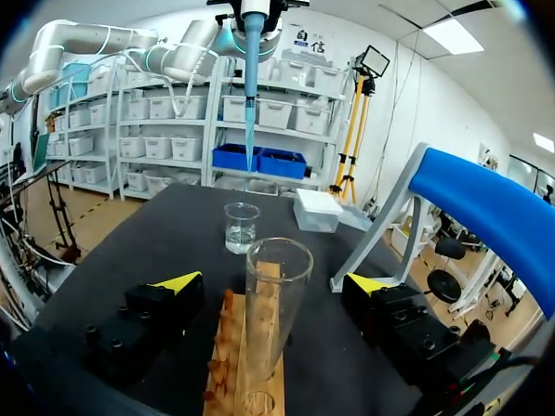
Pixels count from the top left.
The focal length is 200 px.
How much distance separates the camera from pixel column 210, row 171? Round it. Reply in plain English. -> Looking through the camera, pixel column 210, row 171 is about 1.77 m away.
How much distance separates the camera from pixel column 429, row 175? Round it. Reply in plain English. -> Looking through the camera, pixel column 429, row 175 is about 0.19 m away.
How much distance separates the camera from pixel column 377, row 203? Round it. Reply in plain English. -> Looking through the camera, pixel column 377, row 203 is about 2.54 m away.
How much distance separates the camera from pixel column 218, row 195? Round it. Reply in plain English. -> Looking through the camera, pixel column 218, row 195 is about 0.60 m away.
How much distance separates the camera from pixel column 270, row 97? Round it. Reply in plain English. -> Looking through the camera, pixel column 270, row 97 is about 1.84 m away.
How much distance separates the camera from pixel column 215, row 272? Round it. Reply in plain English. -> Looking through the camera, pixel column 215, row 272 is about 0.31 m away.
